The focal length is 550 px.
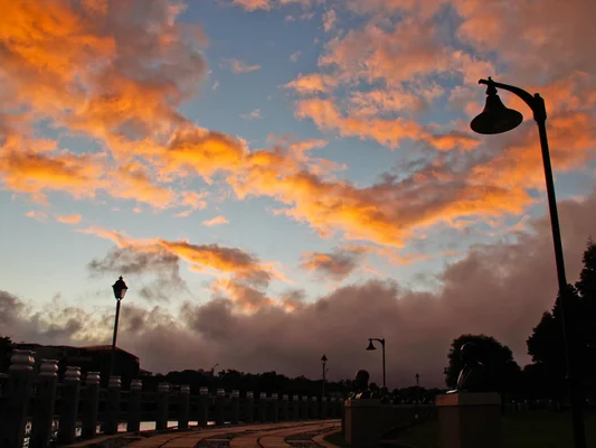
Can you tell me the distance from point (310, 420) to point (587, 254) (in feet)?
113

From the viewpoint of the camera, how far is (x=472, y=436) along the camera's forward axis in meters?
8.69

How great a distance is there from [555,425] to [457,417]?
1945 centimetres

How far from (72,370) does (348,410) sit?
831 cm

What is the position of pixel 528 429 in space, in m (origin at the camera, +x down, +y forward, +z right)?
(8.10, 21.65, 9.10)

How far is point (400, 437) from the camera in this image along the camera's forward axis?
20.8 meters

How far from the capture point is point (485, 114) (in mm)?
8194

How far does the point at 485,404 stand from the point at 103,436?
47.8ft

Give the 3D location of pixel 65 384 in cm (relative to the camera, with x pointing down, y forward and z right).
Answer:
(443, 1544, -642)

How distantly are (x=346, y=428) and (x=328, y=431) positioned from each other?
1029 centimetres

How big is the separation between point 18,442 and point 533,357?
71169 millimetres

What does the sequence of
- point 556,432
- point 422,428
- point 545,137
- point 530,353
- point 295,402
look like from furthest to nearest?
point 530,353 > point 295,402 > point 422,428 > point 556,432 > point 545,137

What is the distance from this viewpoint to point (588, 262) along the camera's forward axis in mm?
58133

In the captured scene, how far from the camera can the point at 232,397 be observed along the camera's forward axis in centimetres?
3617

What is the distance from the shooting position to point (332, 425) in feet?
123

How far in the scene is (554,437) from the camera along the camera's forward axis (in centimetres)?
1704

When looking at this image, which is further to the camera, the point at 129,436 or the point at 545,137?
the point at 129,436

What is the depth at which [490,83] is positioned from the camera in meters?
8.20

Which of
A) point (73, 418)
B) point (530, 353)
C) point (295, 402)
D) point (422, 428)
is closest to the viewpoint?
point (73, 418)

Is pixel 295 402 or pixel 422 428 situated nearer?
pixel 422 428

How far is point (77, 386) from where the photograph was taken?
15.7m

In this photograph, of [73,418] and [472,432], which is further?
[73,418]

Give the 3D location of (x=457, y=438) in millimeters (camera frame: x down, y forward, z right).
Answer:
(3395, 8716, 2536)
